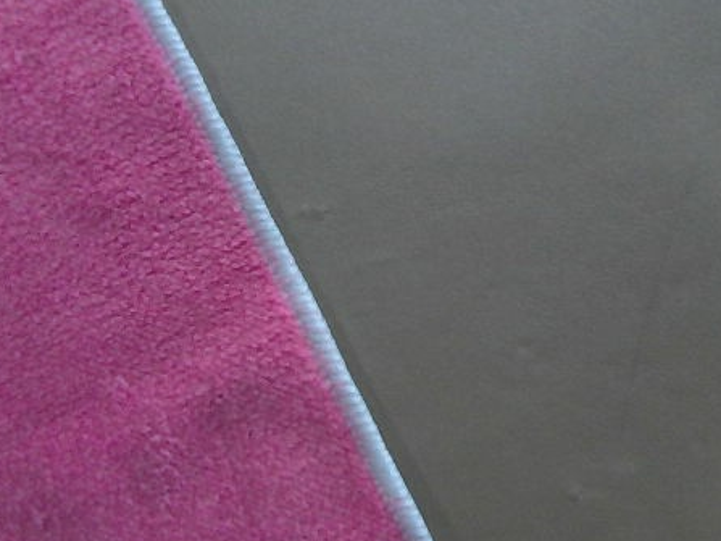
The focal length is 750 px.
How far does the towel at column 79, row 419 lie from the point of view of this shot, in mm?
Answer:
198
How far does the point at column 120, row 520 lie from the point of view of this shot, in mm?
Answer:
195
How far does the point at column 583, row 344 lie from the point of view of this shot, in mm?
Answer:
176
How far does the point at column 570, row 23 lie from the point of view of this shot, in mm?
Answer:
179
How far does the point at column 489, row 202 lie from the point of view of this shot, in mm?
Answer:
182
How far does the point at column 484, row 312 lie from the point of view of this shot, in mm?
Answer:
181
